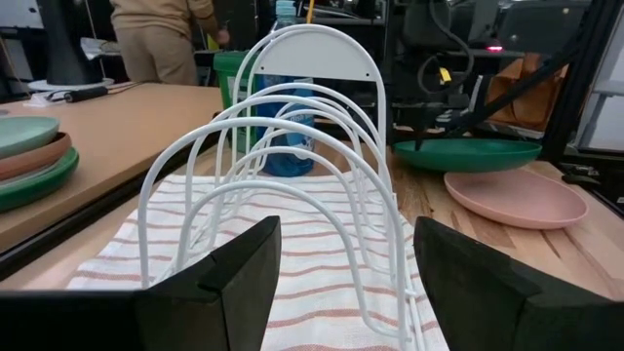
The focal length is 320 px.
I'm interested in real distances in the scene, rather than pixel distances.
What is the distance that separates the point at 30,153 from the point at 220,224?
0.29 metres

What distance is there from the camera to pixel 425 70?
0.48 m

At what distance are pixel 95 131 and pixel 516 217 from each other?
93.2 cm

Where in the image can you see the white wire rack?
(292, 146)

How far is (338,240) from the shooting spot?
38.4cm

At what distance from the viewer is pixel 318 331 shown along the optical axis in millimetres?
265

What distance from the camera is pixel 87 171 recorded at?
562 millimetres

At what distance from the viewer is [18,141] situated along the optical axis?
1.417 ft

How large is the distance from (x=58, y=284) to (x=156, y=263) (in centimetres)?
9.0

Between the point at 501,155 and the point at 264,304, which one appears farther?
the point at 501,155

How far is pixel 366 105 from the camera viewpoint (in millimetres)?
528

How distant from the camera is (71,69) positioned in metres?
2.03

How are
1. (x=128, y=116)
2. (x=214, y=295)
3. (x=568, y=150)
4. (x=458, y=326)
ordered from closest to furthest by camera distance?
(x=214, y=295) < (x=458, y=326) < (x=568, y=150) < (x=128, y=116)

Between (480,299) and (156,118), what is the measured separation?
102.2cm

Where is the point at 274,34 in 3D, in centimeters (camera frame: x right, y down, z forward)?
(-5.0, -17.9, 39.1)

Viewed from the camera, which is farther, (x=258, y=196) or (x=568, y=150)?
(x=568, y=150)

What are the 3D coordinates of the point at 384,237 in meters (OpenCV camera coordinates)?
(0.086, 0.072, 0.387)

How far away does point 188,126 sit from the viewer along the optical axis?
860 mm
